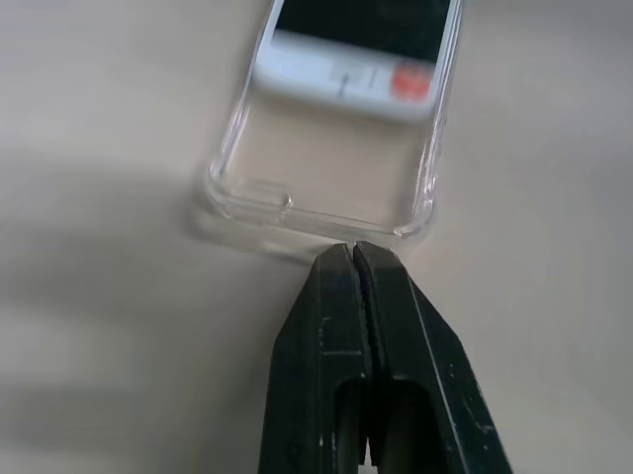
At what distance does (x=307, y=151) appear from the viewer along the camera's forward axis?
0.354 feet

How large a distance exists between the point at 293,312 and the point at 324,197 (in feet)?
0.141

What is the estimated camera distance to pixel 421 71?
112 mm

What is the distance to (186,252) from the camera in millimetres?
99

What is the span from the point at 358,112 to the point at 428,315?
66 mm

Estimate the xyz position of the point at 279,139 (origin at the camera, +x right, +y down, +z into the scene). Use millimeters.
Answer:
(-10, -28, 109)

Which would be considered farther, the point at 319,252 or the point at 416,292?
the point at 319,252

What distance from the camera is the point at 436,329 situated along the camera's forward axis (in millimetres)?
64

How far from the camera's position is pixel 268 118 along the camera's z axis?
0.110 metres

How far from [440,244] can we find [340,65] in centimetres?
5.9

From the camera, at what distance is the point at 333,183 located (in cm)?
10.6

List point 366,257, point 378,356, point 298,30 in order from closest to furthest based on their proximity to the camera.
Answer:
1. point 378,356
2. point 366,257
3. point 298,30

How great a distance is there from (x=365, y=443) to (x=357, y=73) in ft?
0.312

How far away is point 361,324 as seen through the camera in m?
0.063

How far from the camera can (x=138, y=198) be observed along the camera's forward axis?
10.3 cm

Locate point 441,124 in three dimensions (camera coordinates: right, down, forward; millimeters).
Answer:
(35, -32, 108)

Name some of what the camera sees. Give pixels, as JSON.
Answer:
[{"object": "clear plastic phone case", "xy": [327, 193]}]
